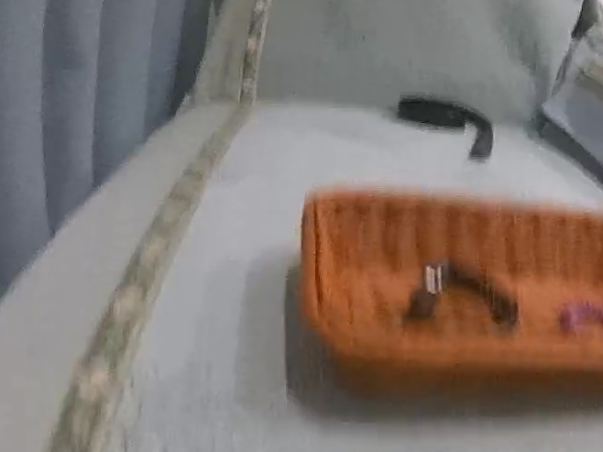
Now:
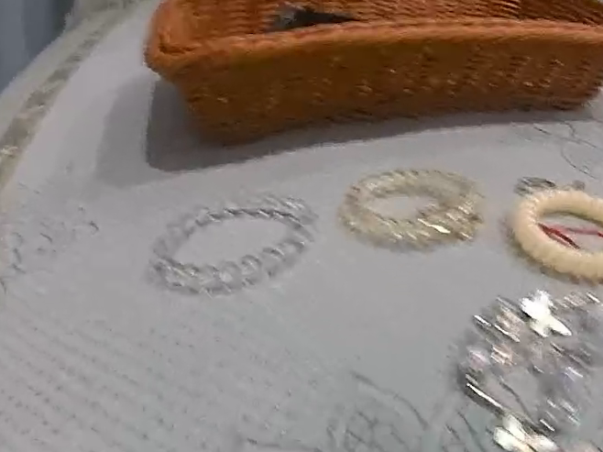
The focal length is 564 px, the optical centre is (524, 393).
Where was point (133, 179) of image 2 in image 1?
[275, 412]
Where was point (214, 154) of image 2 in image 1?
[354, 410]
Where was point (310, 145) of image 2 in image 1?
[443, 424]
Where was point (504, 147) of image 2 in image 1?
out of view
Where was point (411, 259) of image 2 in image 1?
out of view
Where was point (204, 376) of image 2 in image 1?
out of view
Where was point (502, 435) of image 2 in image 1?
out of view
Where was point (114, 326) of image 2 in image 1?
out of view
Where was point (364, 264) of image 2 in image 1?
out of view
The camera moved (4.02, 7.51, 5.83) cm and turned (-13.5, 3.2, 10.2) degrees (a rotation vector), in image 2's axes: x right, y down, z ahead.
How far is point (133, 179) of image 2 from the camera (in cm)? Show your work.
Match in image 1: (275, 412)
Lens distortion: too large to triangulate
Estimated depth ≈ 20.7 cm
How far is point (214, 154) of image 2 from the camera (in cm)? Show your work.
Match in image 1: (354, 410)
Lens distortion: too large to triangulate
Estimated depth ≈ 22.7 cm
